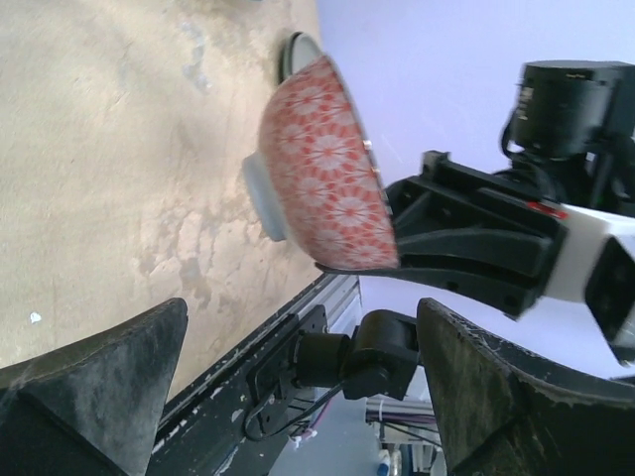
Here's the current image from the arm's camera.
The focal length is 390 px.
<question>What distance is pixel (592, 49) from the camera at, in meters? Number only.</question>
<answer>0.544</answer>
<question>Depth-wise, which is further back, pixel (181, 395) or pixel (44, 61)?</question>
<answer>pixel (181, 395)</answer>
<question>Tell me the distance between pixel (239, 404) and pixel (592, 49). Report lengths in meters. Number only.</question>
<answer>0.657</answer>
